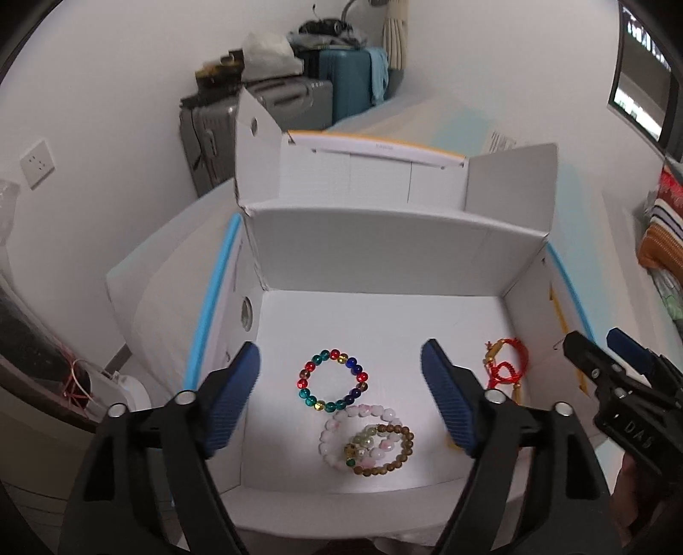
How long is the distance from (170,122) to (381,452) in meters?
0.877

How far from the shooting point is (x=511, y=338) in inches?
11.02

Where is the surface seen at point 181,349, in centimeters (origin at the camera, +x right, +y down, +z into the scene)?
(-17.8, 7.7, 25.2)

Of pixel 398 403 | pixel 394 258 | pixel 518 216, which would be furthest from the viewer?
pixel 518 216

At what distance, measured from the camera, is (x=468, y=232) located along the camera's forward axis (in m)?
0.232

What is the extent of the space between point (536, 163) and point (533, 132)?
939 mm

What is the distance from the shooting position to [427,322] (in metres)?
0.291

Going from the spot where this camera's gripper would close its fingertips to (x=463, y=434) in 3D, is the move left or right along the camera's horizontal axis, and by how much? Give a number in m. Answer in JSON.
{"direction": "right", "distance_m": 0.039}

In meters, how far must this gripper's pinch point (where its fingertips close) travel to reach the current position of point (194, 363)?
0.086

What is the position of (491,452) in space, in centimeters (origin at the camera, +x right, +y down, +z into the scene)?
(3.9, 4.4, 4.7)

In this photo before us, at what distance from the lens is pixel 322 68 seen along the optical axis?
26.64 inches

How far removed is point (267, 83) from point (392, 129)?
39.2cm

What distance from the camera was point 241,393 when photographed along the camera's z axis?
0.292 feet

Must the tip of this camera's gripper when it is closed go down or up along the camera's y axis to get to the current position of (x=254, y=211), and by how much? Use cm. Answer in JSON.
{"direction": "up", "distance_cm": 9.4}

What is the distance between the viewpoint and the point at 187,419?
60mm

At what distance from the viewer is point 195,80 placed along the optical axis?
0.520m

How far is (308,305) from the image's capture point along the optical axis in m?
0.294

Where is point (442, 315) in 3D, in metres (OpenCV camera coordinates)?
(0.125, 0.042, 0.297)

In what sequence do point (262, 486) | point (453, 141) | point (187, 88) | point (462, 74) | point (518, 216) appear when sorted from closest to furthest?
point (262, 486) → point (518, 216) → point (187, 88) → point (453, 141) → point (462, 74)

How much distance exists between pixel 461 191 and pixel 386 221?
0.299 meters

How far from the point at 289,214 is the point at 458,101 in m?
1.163

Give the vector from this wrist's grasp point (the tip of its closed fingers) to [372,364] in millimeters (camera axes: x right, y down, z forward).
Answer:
(34, 51, 126)

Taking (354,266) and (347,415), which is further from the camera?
(354,266)

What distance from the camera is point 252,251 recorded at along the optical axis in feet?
0.814

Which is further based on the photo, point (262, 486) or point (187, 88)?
point (187, 88)

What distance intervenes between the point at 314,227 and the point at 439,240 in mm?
122

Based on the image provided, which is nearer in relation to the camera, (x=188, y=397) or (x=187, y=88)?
(x=188, y=397)
